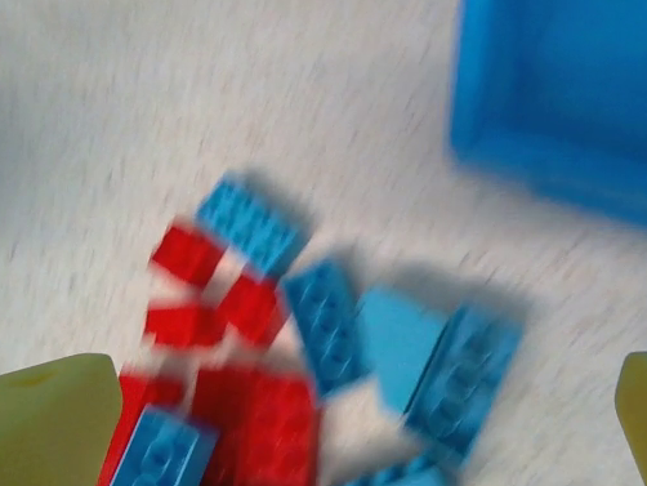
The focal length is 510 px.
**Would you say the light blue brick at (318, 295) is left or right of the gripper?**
left

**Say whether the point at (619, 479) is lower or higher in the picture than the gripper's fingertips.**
lower

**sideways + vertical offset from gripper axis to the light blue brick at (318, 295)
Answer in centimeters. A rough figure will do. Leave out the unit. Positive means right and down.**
-2, 9

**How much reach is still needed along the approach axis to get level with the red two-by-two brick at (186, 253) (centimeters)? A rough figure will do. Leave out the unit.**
18

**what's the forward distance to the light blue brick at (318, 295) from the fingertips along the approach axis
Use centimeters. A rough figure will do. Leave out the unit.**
14

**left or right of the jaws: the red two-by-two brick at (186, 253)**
left

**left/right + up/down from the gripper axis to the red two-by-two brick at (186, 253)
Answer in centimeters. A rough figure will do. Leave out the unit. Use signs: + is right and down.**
-10, 9

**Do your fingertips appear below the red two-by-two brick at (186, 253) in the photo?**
yes

